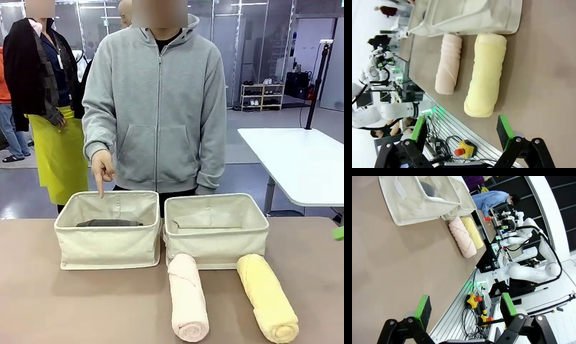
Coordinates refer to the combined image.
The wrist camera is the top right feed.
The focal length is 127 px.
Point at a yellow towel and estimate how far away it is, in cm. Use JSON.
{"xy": [486, 80], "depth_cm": 29.8}
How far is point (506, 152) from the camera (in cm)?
8.1
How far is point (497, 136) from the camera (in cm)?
33.3
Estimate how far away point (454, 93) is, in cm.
49.0
